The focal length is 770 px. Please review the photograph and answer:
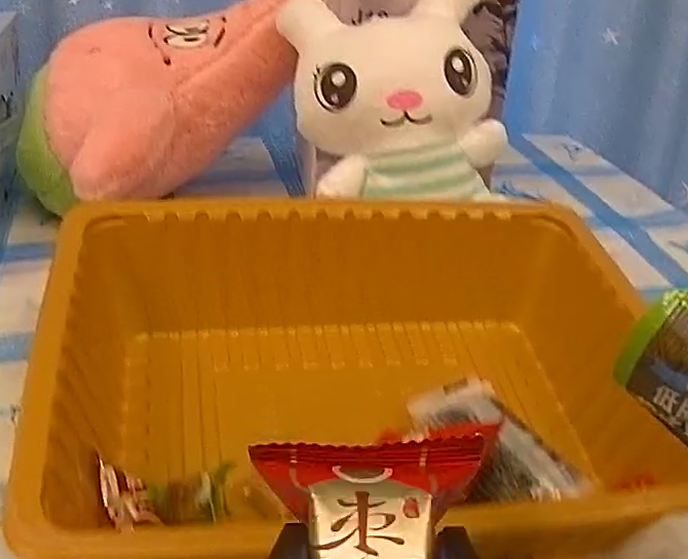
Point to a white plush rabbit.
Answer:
[399, 88]

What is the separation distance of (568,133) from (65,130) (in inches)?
20.93

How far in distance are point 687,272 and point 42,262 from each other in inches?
17.73

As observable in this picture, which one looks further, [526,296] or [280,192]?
[280,192]

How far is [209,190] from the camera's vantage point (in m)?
0.568

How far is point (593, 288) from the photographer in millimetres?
374

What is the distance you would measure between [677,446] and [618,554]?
0.053 meters

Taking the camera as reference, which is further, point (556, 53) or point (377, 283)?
point (556, 53)

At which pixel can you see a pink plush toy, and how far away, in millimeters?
(153, 109), 469 millimeters

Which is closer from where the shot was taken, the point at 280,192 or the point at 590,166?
the point at 280,192

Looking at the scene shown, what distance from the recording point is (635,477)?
31.4cm

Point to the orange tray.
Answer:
(153,283)

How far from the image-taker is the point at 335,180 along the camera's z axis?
464 mm

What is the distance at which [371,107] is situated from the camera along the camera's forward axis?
1.456ft

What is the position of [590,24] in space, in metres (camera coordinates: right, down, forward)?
(0.252, -0.271, 0.740)

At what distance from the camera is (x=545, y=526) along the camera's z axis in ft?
0.781

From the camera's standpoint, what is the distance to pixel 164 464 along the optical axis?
0.321 metres

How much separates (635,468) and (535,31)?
0.559 m

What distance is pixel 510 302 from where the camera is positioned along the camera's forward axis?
0.425 metres

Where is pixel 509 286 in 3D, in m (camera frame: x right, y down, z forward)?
(0.092, 0.003, 0.422)
